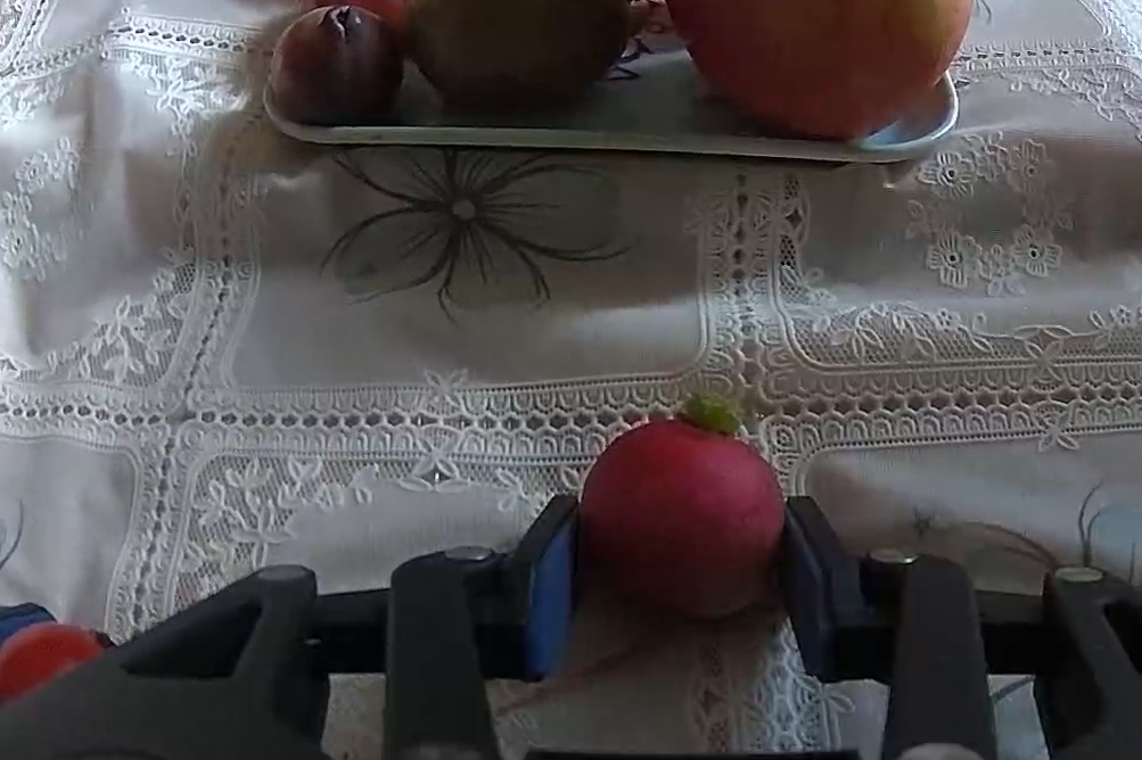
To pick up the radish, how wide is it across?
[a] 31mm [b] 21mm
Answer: a
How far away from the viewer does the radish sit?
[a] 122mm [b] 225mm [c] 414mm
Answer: a
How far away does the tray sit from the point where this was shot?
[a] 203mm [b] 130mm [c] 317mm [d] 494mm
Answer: a
